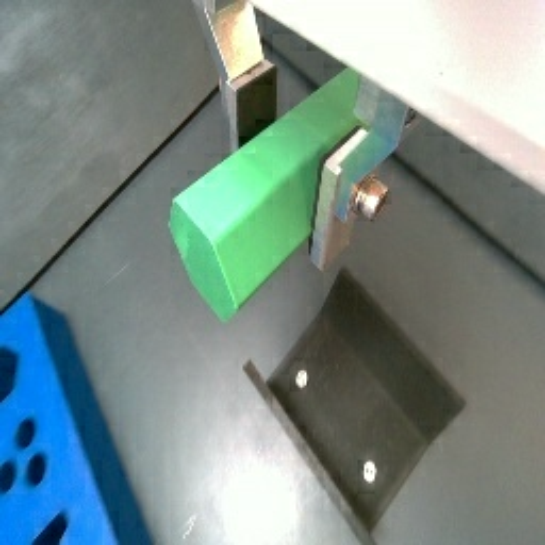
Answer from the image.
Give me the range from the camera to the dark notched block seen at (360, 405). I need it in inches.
10.9 in
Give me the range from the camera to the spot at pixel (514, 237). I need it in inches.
11.6 in
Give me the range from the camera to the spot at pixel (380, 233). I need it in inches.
13.0 in
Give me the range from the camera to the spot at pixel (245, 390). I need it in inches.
12.0 in
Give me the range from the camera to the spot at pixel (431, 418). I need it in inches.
10.1 in
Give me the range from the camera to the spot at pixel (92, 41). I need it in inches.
14.1 in
